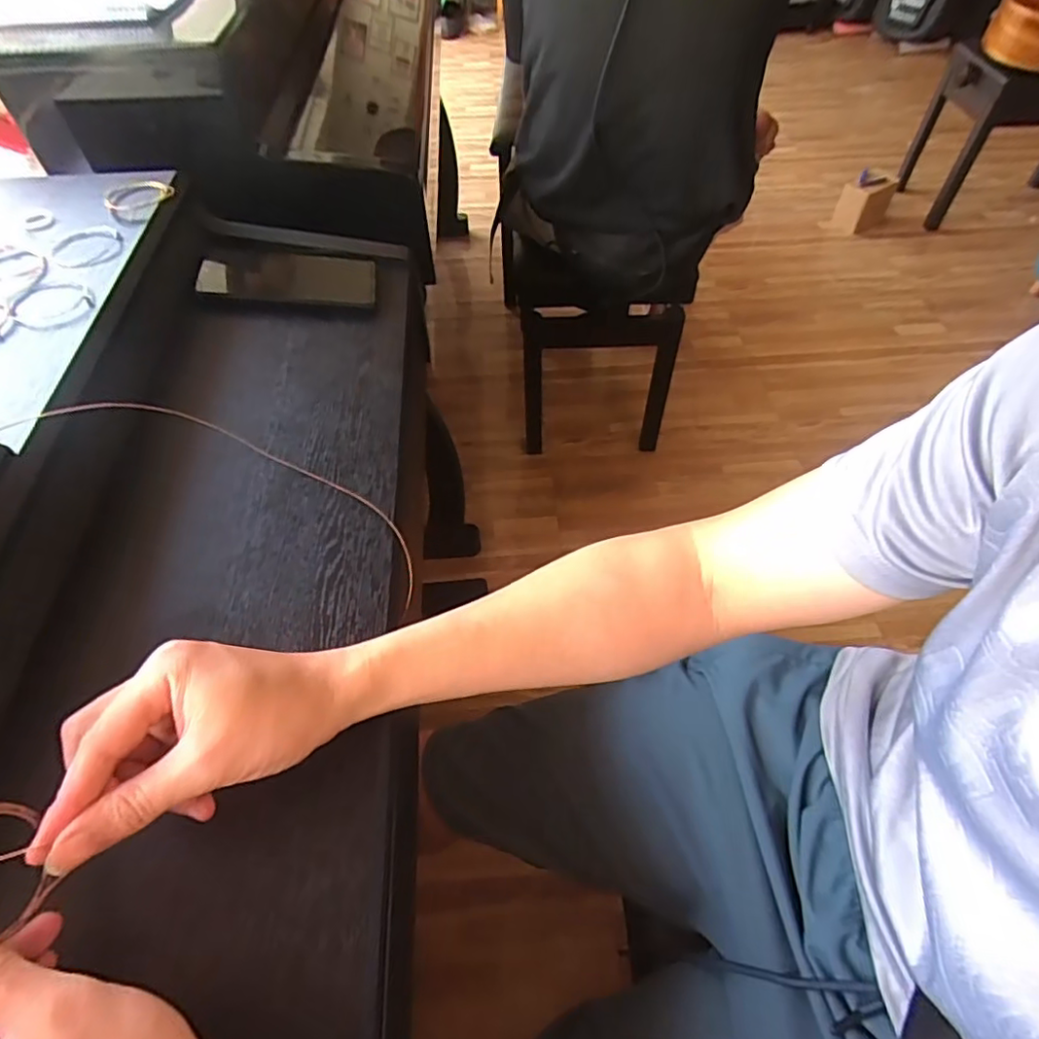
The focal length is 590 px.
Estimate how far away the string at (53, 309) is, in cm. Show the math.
Opposite edges: (0, 315), (95, 300)
Actual size ≈ 7.0 cm
Size in the image = √((95 - 0)² + (315 - 300)²) = 96 px
Distance from the camera = focal length × actual size / size in the image = 590 × 7.0 / 96 = 43.0 cm
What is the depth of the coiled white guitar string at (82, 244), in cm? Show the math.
Opposite edges: (51, 256), (123, 240)
Actual size ≈ 5.9 cm
Size in the image = √((123 - 51)² + (256 - 240)²) = 74 px
Distance from the camera = focal length × actual size / size in the image = 590 × 5.9 / 74 = 47.0 cm
